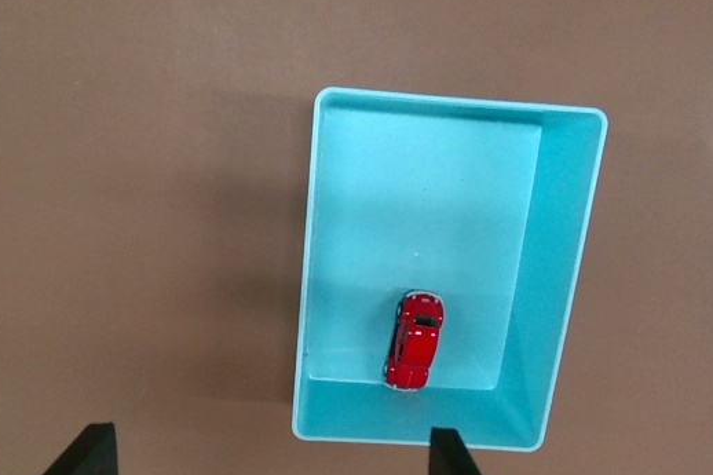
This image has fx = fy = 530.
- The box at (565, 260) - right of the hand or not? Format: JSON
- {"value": true}
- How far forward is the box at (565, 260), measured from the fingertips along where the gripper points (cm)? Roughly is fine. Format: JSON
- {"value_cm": 32}
